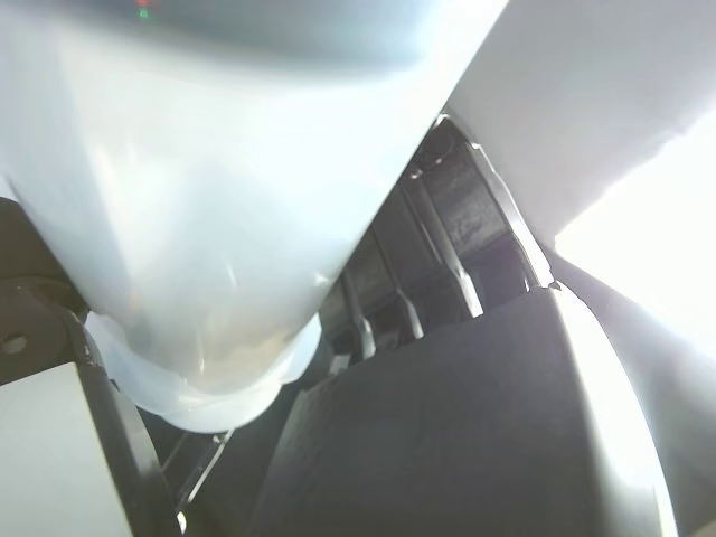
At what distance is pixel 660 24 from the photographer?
0.312 m

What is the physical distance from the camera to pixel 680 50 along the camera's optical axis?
31.9 cm

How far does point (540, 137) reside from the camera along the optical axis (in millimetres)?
437

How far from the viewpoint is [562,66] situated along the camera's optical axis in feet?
1.232

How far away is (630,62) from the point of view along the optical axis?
345 millimetres

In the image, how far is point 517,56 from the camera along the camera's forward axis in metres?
0.386

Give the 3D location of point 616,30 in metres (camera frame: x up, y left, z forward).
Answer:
(0.232, -0.222, 0.332)

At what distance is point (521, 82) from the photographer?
0.402m

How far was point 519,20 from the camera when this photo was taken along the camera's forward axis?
36.1 centimetres

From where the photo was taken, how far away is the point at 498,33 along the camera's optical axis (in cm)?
37.7
